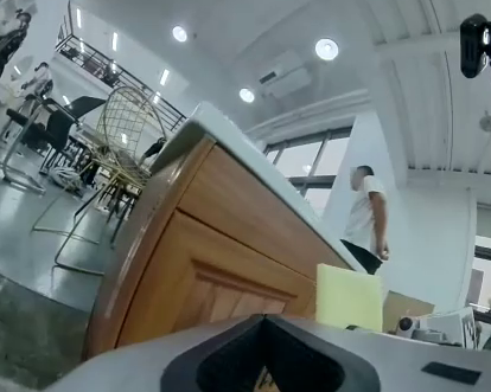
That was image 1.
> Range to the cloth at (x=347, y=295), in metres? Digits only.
0.13
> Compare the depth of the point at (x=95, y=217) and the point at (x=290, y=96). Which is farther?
point at (x=290, y=96)
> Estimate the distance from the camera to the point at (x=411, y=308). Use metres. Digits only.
1.28
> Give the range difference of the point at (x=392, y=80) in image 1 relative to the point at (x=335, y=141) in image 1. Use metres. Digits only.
-2.91
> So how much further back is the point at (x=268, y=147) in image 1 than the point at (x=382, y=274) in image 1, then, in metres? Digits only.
4.71
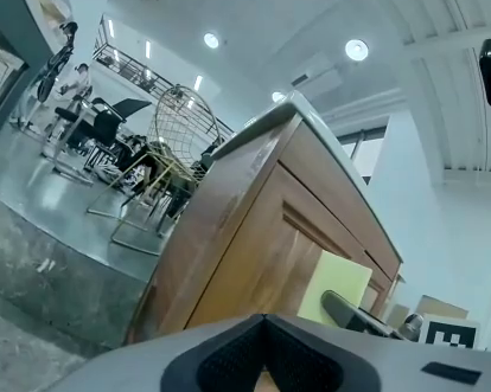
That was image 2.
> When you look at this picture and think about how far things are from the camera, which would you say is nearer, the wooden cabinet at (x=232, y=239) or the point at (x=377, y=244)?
wooden cabinet at (x=232, y=239)
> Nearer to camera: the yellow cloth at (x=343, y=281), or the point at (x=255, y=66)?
yellow cloth at (x=343, y=281)
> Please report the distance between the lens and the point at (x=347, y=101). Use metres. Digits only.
4.38
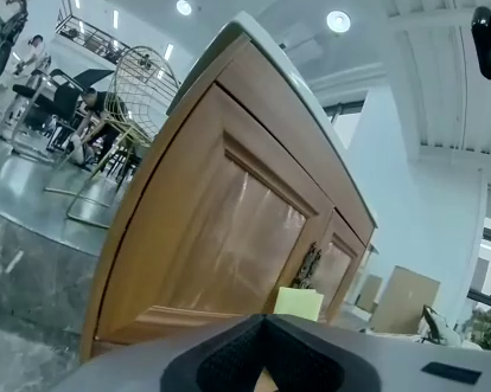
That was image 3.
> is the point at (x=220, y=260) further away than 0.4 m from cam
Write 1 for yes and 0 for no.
0
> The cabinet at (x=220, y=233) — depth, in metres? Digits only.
0.19
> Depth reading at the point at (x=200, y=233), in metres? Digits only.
0.18
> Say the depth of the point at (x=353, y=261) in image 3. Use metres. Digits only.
0.41
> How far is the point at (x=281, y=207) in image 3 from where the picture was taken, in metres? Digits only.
0.24
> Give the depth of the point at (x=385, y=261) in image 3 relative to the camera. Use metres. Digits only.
1.82
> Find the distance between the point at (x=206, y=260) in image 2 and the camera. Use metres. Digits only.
0.19
